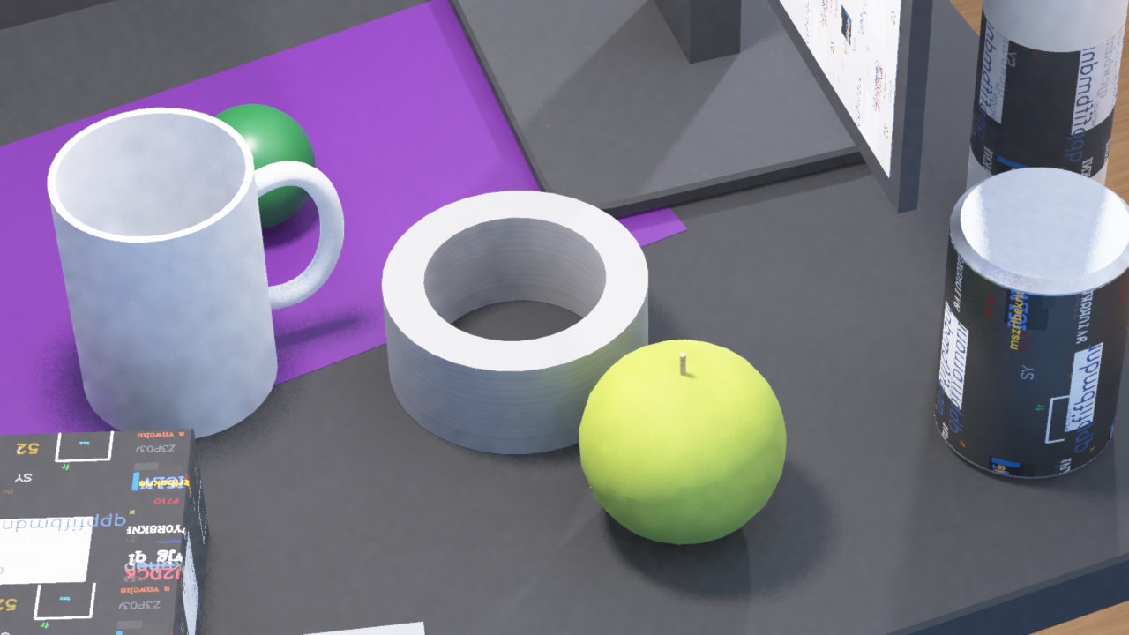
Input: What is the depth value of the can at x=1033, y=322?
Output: The camera is 119 centimeters from the can at x=1033, y=322.
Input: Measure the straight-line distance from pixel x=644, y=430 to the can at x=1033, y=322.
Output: 16 centimeters
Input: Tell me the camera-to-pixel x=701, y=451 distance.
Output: 118 centimeters.
